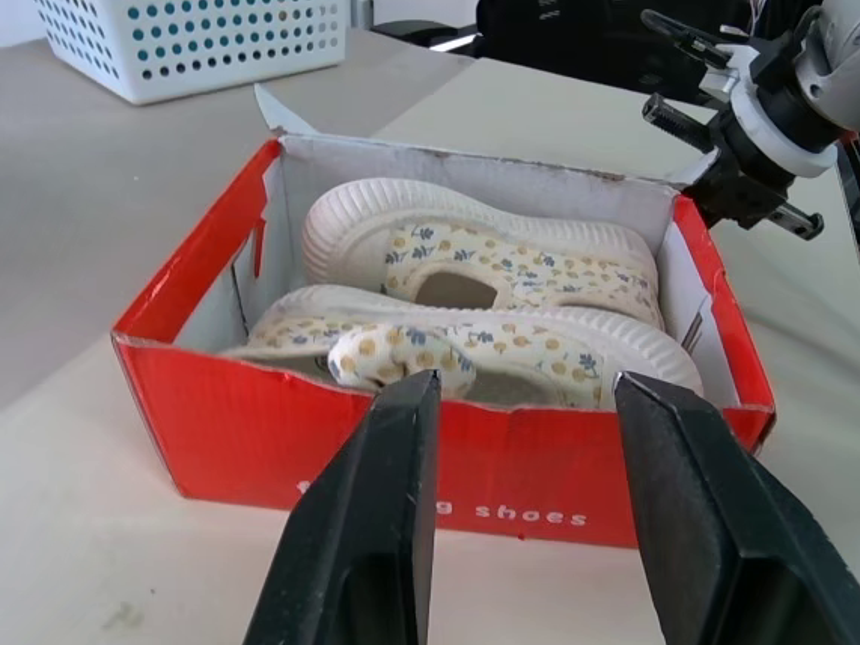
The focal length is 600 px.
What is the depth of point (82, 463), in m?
0.21
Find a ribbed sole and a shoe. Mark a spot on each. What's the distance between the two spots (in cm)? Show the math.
Ribbed sole: at (630, 341), depth ≈ 20.1 cm
Shoe: at (410, 240), depth ≈ 25.4 cm
Offset across the image ≈ 9.2 cm
Depth offset = 25.4 − 20.1 = 5.3 cm
Straight-line distance = √(offset across the image² + depth offset²) = √(9.2² + 5.3²) = 10.6 cm
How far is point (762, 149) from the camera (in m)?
0.28
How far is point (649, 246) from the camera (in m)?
0.29
